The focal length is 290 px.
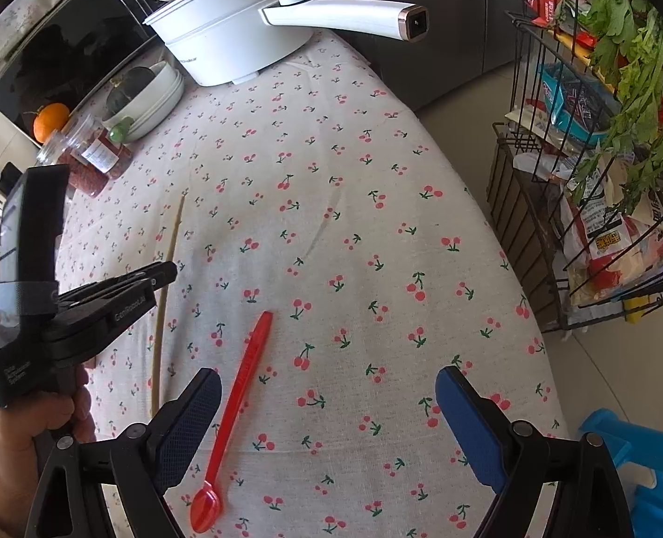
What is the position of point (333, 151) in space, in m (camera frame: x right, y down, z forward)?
(0.002, -0.108, 0.248)

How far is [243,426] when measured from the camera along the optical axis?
0.171m

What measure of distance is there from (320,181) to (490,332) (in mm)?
176

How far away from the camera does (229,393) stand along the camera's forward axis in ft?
0.608

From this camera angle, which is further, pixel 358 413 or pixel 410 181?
pixel 410 181

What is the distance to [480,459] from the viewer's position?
6.4 cm

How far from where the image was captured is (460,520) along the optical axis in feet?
0.364

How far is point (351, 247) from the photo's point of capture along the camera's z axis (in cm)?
20.5

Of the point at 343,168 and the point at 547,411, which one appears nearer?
the point at 547,411

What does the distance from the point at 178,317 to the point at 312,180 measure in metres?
0.167

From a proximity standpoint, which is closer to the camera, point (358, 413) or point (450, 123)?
point (358, 413)

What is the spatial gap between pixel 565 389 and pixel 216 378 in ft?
1.855

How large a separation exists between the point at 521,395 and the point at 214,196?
30.7 centimetres

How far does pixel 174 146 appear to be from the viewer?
1.094 feet

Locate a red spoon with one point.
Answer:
[234, 411]

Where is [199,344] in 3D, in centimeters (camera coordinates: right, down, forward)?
(-10.6, 5.9, 20.8)

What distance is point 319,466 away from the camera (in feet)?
0.484

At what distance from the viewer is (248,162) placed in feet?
0.904
